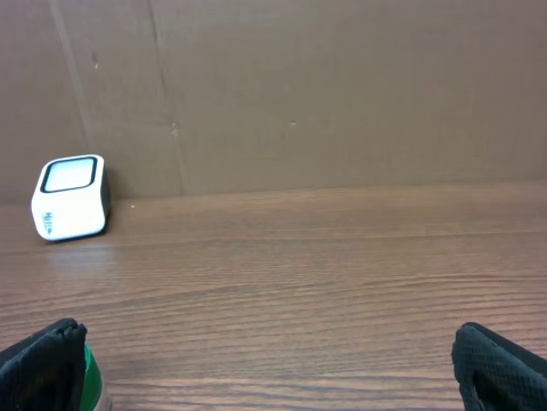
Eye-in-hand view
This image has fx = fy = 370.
Of point <247, 212> and point <541, 306>, the camera is closer to point <541, 306>.
As far as I can tell, point <230, 320> is 36cm from the camera.
The actual distance between point <541, 306> and point <78, 85> is close to 67cm.
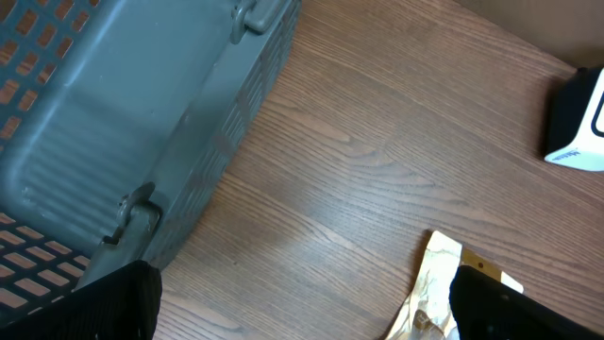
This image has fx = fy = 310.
As far as I can tell, point <383, 29> is 44cm from the camera.
The actual distance between point <482, 241> and point <383, 29> is close to 33cm.
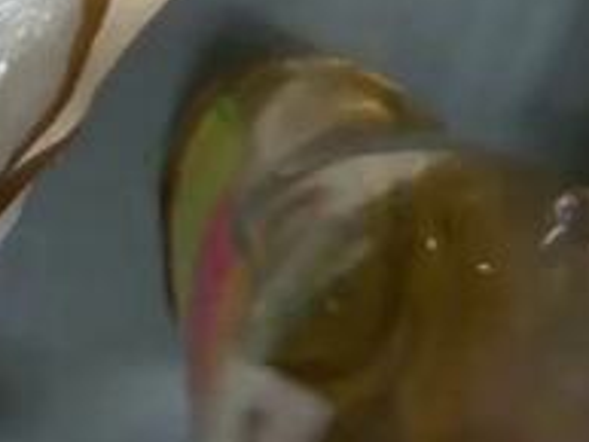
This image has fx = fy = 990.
As far as I can tell, point <13, 230> is 19cm from the camera.
The actual distance between point <486, 99> and point <25, 28> is close to 9cm.
